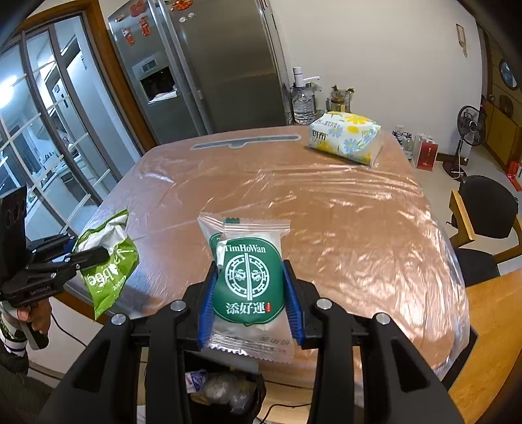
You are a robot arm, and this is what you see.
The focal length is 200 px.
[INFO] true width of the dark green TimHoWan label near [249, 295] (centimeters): 3.4
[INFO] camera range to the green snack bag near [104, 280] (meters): 0.155
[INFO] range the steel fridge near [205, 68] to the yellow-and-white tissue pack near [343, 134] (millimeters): 897
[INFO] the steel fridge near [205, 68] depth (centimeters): 78.9
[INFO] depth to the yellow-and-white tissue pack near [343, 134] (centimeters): 28.4
